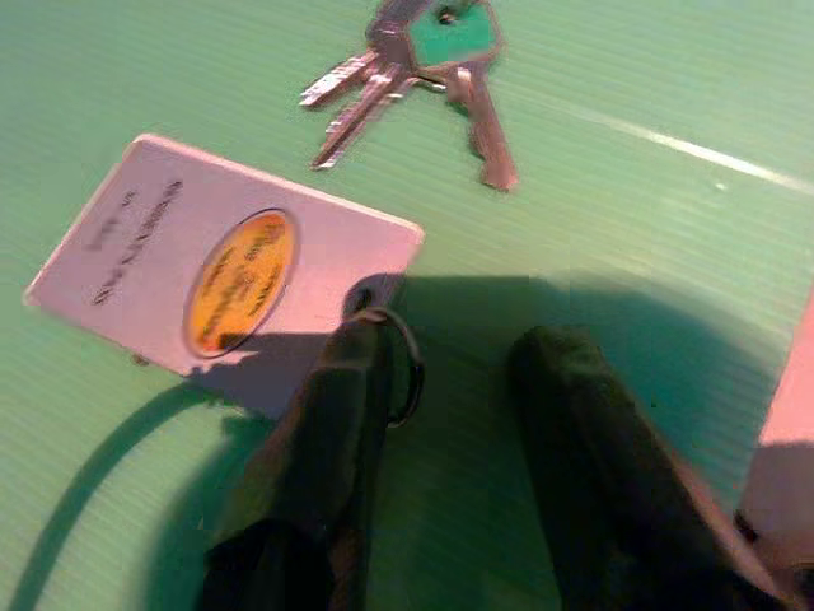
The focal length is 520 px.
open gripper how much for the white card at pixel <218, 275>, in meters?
Somewhere near 0.050 m.
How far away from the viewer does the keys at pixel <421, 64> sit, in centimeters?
The keys at pixel <421, 64> sits about 11.9 cm away.
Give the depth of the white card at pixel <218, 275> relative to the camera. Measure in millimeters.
Somewhere near 118 mm.
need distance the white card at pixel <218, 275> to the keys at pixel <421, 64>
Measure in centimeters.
About 6.7 cm.
